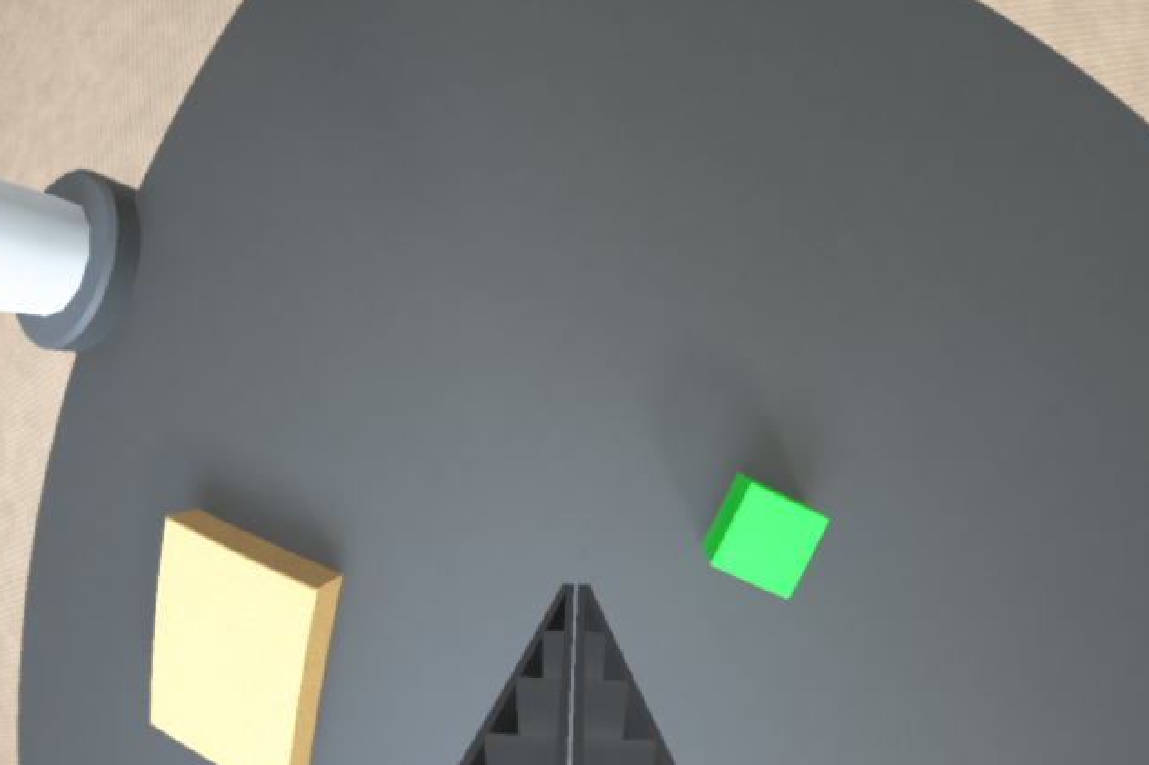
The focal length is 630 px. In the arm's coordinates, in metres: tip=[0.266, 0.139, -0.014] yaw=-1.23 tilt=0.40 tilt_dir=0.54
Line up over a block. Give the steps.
Block: at (762, 536)
Going straight down, the gripper lands at: (595, 543)
Gap right in the picture ≈ 0.054 m
Gap up in the picture ≈ 0.011 m
Picture right, in the arm's axes = (cos(yaw), sin(yaw)) = (cos(-1.23), sin(-1.23)) = (0.334, -0.942)
Picture up, in the arm's axes = (-sin(yaw), cos(yaw)) = (0.942, 0.334)
Move = gap right * picture right + gap up * picture up = 0.054 * (0.334, -0.942) + 0.011 * (0.942, 0.334) = (0.028, -0.047) m
New position = tip + move = (0.266, 0.139) + (0.028, -0.047) = (0.294, 0.092) m
Distance to move = sqrt(0.028^2 + (-0.047)^2) = 0.055 m
Lined up to begin with (within 0.02 m)? 0.055 >= 0.02, so no
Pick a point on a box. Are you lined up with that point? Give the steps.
Box: at (240, 649)
Going straight down, the gripper lands at: (595, 543)
Gap right in the picture ≈ -0.135 m
Gap up in the picture ≈ -0.052 m
Picture right, in the arm's axes = (cos(yaw), sin(yaw)) = (cos(-1.23), sin(-1.23)) = (0.334, -0.942)
Picture up, in the arm's axes = (-sin(yaw), cos(yaw)) = (0.942, 0.334)
Move = gap right * picture right + gap up * picture up = -0.135 * (0.334, -0.942) + (-0.052) * (0.942, 0.334) = (-0.094, 0.110) m
New position = tip + move = (0.266, 0.139) + (-0.094, 0.110) = (0.172, 0.249) m
Distance to move = sqrt((-0.094)^2 + 0.110^2) = 0.145 m
Lined up (within 0.02 m)? 0.145 >= 0.02, so no
